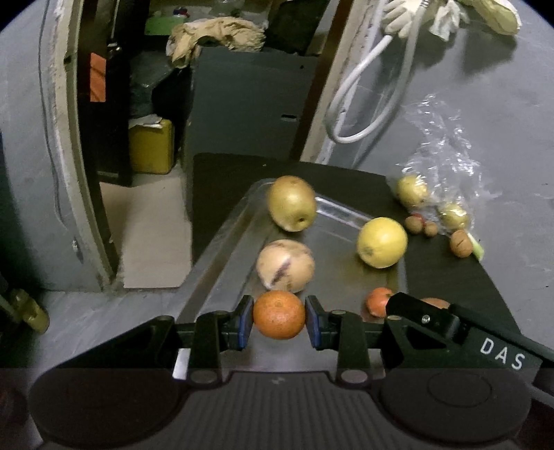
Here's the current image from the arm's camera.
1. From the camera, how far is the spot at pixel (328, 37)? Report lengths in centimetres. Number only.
56.4
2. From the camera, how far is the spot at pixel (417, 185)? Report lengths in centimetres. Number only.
38.2
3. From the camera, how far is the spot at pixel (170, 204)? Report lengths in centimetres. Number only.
134.0
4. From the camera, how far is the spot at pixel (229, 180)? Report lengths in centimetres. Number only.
33.3
